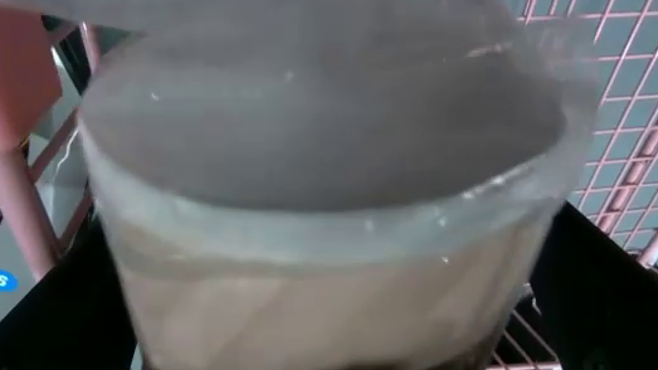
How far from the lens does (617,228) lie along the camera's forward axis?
1.253 ft

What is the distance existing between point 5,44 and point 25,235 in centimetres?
4.1

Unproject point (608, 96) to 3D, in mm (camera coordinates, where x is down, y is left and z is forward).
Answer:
(-59, -187, 294)

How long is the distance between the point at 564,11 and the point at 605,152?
122 mm

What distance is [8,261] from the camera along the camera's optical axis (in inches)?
26.28

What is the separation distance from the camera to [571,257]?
0.091 metres

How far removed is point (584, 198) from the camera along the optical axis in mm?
345

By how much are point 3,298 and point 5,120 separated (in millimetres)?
870

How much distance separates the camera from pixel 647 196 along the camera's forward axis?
1.195 feet

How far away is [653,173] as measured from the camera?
1.150 ft

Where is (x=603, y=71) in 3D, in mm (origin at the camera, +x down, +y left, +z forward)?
(-73, -175, 280)

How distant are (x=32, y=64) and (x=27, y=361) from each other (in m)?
0.057

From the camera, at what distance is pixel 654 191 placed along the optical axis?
14.32 inches

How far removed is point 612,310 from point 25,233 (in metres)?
0.119

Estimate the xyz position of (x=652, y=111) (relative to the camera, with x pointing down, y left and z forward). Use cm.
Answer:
(-5.2, -22.7, 31.1)

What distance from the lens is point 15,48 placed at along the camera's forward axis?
0.076m

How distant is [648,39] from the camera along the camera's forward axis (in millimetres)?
276
